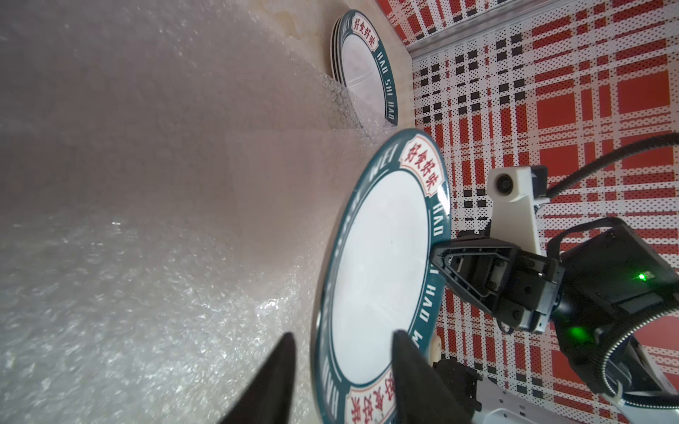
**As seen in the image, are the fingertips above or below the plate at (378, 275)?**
below

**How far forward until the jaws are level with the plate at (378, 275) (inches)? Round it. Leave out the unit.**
3

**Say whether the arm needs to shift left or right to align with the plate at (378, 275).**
right

